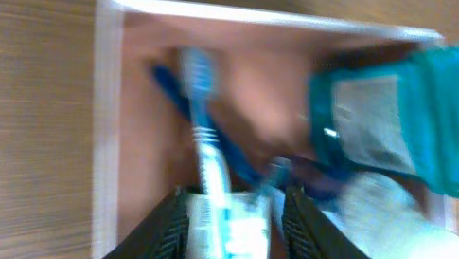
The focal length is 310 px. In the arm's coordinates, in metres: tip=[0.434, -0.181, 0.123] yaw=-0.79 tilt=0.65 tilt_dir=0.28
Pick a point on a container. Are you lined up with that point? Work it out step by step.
Container: at (152, 167)
Where the gripper would land if lowered vertically: (173, 158)
Error right in the picture ≈ -0.014 m
Error up in the picture ≈ -0.006 m
Picture right, in the arm's axes = (cos(yaw), sin(yaw)) = (cos(-0.79), sin(-0.79)) = (0.704, -0.710)
Picture up, in the arm's axes = (-sin(yaw), cos(yaw)) = (0.710, 0.704)
Move = error right × picture right + error up × picture up = -0.014 × (0.704, -0.710) + (-0.006) × (0.710, 0.704) = (-0.014, 0.006) m
Target = tip + move = (0.434, -0.181) + (-0.014, 0.006) = (0.420, -0.175) m
Distance to move = √((-0.014)² + 0.006²) = 0.015 m
Lined up (within 0.02 m)? 0.015 < 0.02, so yes
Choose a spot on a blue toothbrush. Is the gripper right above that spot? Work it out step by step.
Blue toothbrush: at (196, 63)
Where the gripper would land if lowered vertically: (173, 158)
Error right in the picture ≈ 0.012 m
Error up in the picture ≈ 0.067 m
Picture right, in the arm's axes = (cos(yaw), sin(yaw)) = (cos(-0.79), sin(-0.79)) = (0.704, -0.710)
Picture up, in the arm's axes = (-sin(yaw), cos(yaw)) = (0.710, 0.704)
Move = error right × picture right + error up × picture up = 0.012 × (0.704, -0.710) + 0.067 × (0.710, 0.704) = (0.056, 0.039) m
Target = tip + move = (0.434, -0.181) + (0.056, 0.039) = (0.490, -0.142) m
Distance to move = √(0.056² + 0.039²) = 0.068 m
Lined up (within 0.02 m)? 0.068 ≥ 0.02, so no
